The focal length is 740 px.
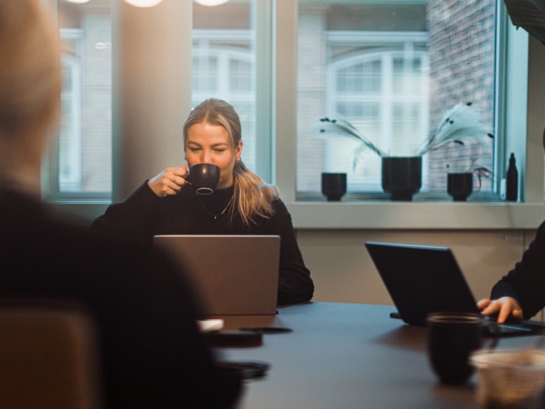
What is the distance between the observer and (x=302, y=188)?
13.3ft

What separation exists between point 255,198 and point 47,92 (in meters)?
2.01

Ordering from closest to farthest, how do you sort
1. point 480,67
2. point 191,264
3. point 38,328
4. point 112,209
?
point 38,328
point 191,264
point 112,209
point 480,67

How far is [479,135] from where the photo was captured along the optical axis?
3936 millimetres

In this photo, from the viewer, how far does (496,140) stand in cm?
420

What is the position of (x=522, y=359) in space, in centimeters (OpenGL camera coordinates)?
(35, -22, -107)

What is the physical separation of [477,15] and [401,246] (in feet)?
9.41

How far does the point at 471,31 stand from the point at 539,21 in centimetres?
74

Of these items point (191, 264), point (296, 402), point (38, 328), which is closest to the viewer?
point (38, 328)

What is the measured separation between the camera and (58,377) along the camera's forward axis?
707mm

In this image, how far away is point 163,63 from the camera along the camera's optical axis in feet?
11.7

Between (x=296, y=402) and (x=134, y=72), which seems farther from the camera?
(x=134, y=72)

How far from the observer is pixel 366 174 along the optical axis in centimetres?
411

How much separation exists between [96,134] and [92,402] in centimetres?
346

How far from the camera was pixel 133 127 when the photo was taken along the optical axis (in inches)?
141

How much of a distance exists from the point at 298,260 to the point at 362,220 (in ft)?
4.26

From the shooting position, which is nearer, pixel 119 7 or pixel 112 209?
pixel 112 209

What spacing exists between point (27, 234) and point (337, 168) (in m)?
3.39

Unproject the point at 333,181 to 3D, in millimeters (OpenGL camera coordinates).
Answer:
(317, 119, -3899)

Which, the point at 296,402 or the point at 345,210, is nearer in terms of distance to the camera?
the point at 296,402

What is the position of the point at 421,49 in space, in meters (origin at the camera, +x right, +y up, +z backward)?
(0.83, 0.86, -4.18)

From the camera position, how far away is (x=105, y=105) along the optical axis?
13.3 ft

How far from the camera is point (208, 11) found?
4043mm
